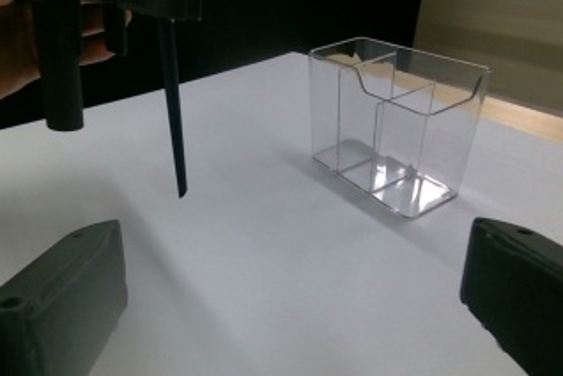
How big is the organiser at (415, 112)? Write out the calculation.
True size ≈ 13.0 cm
Edges: (312, 109), (470, 147)
Apparent size = √((470 − 312)² + (147 − 109)²) = 163 px
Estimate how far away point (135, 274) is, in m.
0.27
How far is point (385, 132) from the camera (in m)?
0.27
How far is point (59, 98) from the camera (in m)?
0.25
